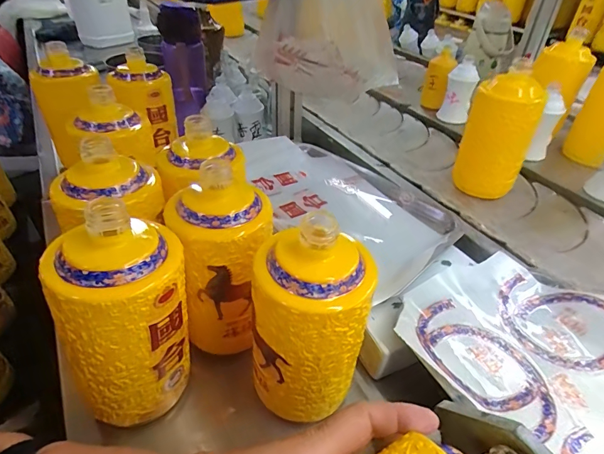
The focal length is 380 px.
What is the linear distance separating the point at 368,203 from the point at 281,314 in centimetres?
28.6

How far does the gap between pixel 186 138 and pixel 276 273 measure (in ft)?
0.666

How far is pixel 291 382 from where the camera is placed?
0.284 metres

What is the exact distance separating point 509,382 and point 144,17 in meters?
1.236

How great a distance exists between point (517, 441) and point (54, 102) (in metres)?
0.661

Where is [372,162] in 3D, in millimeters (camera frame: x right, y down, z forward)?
(116, -106, 621)

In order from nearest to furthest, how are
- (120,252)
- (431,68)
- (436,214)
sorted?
(120,252), (436,214), (431,68)

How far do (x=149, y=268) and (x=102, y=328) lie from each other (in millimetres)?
45

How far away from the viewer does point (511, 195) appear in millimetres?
576

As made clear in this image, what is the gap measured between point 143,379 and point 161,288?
8.3 centimetres

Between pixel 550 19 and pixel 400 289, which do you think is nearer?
pixel 400 289

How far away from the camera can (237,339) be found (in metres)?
0.354

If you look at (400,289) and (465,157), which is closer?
(400,289)

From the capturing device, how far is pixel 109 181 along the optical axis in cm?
30.9

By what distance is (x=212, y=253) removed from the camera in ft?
0.944

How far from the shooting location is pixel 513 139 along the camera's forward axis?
0.522 metres

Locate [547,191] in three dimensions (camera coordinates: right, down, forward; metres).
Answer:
(0.377, -0.055, 0.582)

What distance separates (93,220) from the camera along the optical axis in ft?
0.763

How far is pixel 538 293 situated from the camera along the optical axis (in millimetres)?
392

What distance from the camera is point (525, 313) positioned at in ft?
1.233

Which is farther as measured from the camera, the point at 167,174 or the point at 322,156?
the point at 322,156

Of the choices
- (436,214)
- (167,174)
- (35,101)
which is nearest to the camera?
(167,174)

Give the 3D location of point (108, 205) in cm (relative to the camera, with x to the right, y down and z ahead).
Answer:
(-12.1, -1.3, 23.6)
